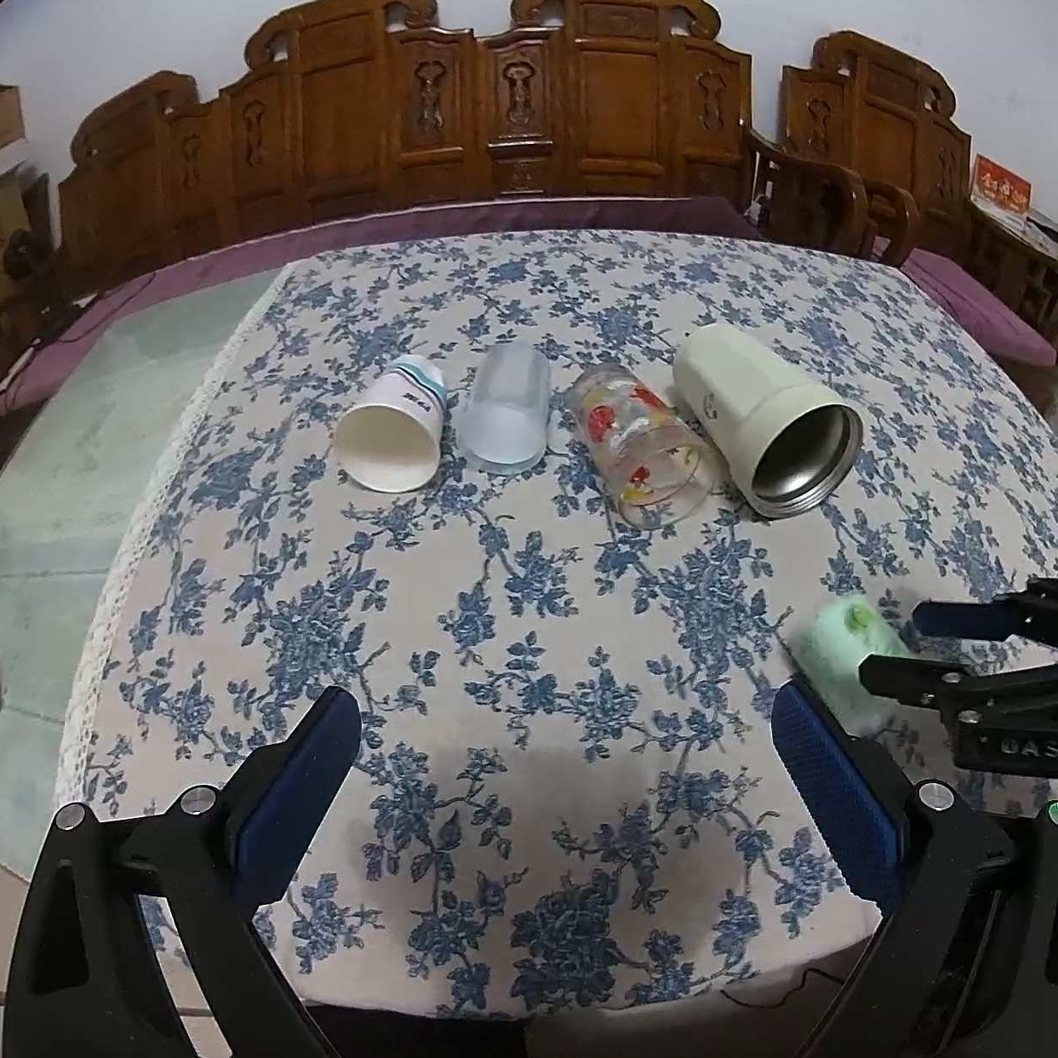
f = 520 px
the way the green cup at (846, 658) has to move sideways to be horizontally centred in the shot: left.
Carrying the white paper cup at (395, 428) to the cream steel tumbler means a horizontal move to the right in the frame.
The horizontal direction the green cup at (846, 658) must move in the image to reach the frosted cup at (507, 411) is left.
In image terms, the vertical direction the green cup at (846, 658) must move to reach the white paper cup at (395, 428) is up.
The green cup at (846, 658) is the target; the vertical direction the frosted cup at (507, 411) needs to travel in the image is down.
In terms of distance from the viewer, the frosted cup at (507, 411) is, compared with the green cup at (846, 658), farther.
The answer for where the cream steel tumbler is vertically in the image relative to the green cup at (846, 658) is up.
